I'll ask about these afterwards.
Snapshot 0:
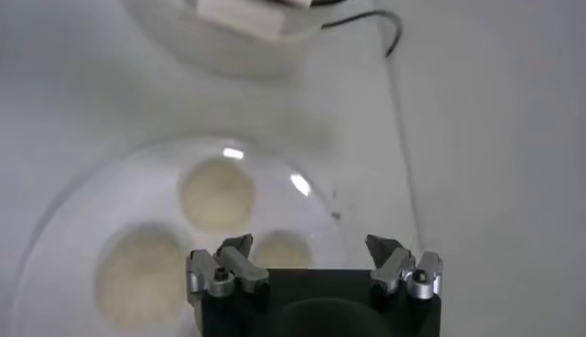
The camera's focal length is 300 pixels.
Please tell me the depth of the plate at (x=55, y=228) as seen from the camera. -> The depth is 0.274 metres.
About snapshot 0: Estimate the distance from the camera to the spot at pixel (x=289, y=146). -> Roughly 0.375 metres.
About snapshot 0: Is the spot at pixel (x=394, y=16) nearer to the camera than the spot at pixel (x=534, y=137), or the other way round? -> It looks like the spot at pixel (x=534, y=137) is nearer.
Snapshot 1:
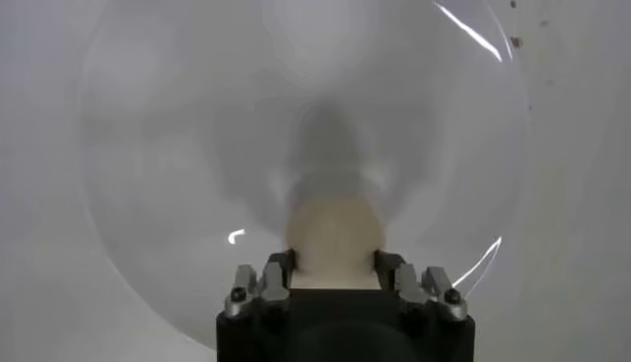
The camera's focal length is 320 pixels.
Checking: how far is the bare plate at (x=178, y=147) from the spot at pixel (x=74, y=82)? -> Estimated: 0.082 metres.
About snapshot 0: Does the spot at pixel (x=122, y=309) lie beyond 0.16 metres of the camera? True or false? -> true
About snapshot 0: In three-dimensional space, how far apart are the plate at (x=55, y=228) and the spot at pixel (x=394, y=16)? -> Around 0.545 metres, point to point.
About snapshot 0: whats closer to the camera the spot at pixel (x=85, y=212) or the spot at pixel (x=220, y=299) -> The spot at pixel (x=220, y=299) is nearer.
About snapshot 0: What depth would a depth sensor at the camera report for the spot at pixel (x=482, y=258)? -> Close to 0.416 metres.
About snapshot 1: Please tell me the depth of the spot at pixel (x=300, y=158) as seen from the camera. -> It's roughly 0.241 metres from the lens.
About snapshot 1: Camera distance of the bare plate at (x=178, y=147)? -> That's 0.228 metres.
